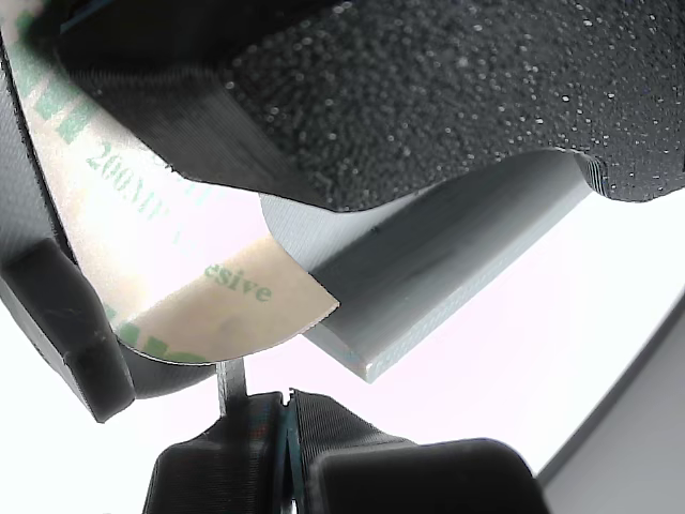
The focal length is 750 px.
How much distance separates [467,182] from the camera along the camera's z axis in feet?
0.502

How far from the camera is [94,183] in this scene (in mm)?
90

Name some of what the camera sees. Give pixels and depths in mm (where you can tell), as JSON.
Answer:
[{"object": "protective film", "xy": [230, 293]}, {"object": "grey plate", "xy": [427, 289], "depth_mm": 132}]

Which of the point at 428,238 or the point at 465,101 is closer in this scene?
the point at 465,101

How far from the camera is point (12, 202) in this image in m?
0.082

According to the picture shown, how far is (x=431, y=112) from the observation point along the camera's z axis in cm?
6.7

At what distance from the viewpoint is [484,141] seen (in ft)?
0.241

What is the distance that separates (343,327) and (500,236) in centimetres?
3.9

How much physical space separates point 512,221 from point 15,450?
133 millimetres

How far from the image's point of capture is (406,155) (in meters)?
0.073

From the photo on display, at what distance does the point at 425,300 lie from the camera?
0.131 m

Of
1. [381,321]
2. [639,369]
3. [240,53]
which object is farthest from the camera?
[639,369]

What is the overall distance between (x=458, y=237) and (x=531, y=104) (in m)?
0.073

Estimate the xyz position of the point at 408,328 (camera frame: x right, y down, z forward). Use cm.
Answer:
(0.9, 0.9, 12.7)

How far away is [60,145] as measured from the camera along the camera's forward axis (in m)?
0.083

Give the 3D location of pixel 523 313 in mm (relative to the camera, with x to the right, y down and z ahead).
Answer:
(86, 20, 367)

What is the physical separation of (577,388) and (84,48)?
52.5cm

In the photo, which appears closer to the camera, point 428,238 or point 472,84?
point 472,84
